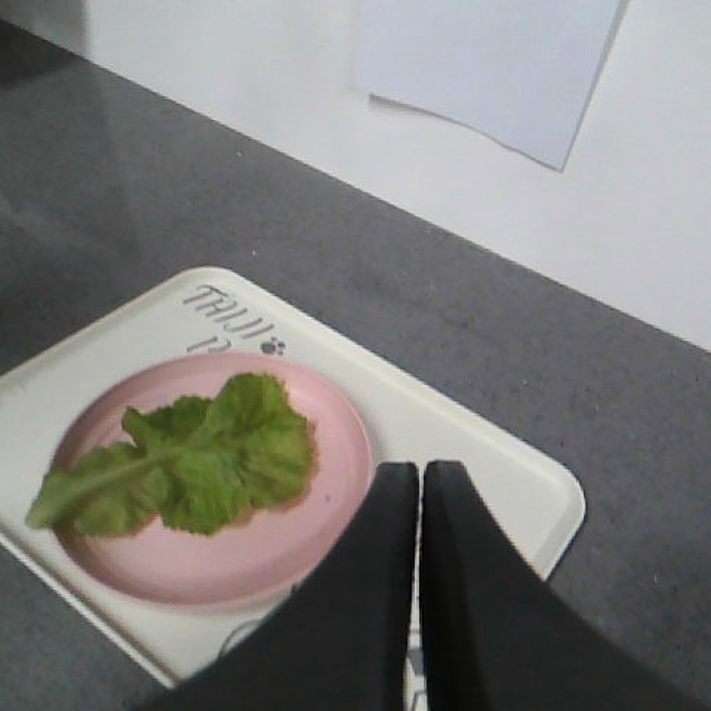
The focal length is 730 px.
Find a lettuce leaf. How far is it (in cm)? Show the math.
Pixel: (205, 459)
Edges: (29, 513), (308, 429)
Span in pixels = sqrt((308 - 29)^2 + (513 - 429)^2) = 291 px
True span: about 17.3 cm
Distance from the camera = focal length * true span / span in pixels = 730 * 17.3 / 291 = 43.4 cm
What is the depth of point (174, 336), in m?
0.581
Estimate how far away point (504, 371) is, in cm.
61.0
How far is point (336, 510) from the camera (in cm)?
47.8
